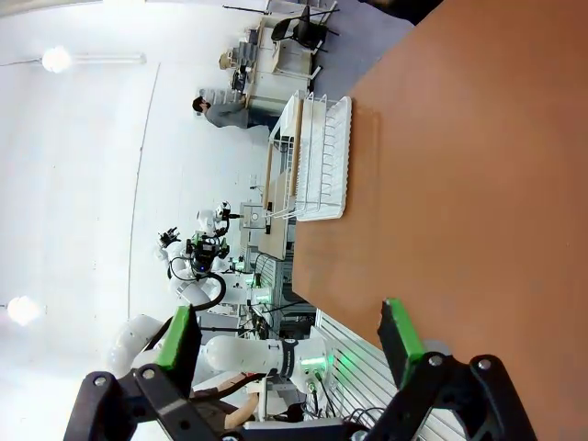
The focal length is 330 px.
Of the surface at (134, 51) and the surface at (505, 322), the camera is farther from the surface at (134, 51).
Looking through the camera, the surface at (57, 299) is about 4.91 meters away.
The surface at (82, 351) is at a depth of 4.99 meters.
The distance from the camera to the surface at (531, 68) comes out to 0.27 meters.
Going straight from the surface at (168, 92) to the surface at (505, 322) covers 6.31 meters.
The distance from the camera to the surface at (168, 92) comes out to 5.47 meters.
